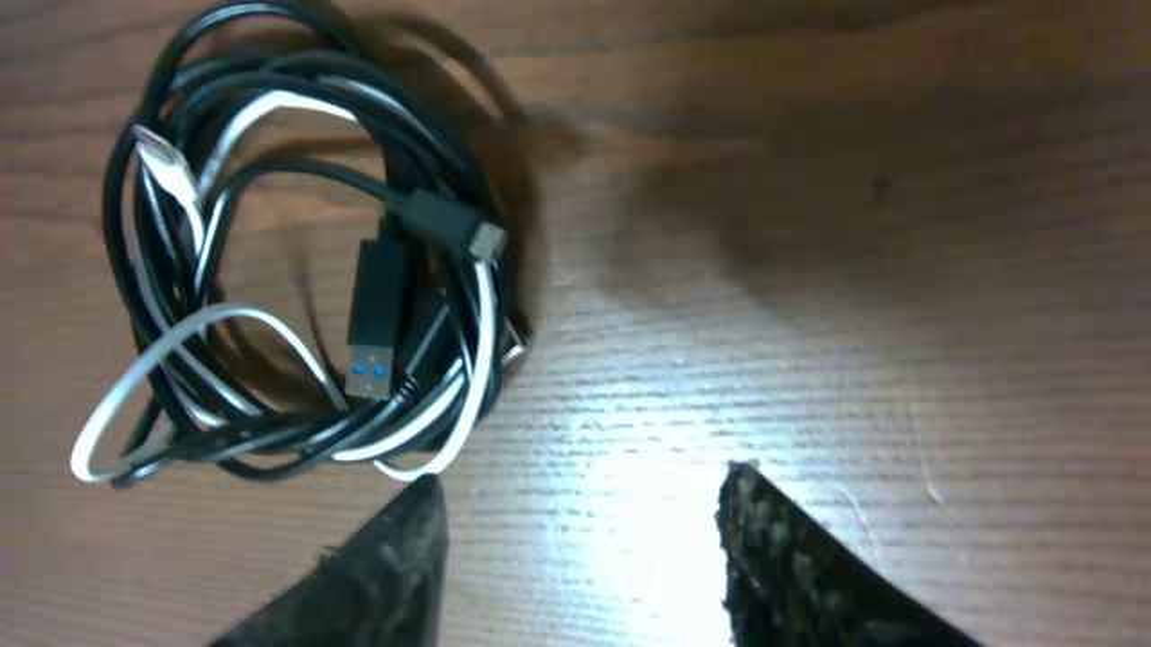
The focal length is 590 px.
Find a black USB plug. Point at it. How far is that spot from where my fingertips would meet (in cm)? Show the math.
Where the fingertips would meet: pixel (568, 535), depth ~ 9.5 cm
Black USB plug: pixel (382, 270), depth ~ 14.3 cm
Forward = object depth - fingertip depth = 14.3 - 9.5 = 4.8 cm
Right of the fingertips ~ -4.6 cm
Down from the fingertips ~ -4.7 cm
Distance = sqrt(forward**2 + right**2 + down**2) = sqrt(4.8**2 + (-4.6)**2 + (-4.7)**2) = 8.1 cm
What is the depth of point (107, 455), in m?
0.214
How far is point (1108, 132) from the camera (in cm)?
10.6
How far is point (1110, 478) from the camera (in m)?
0.118
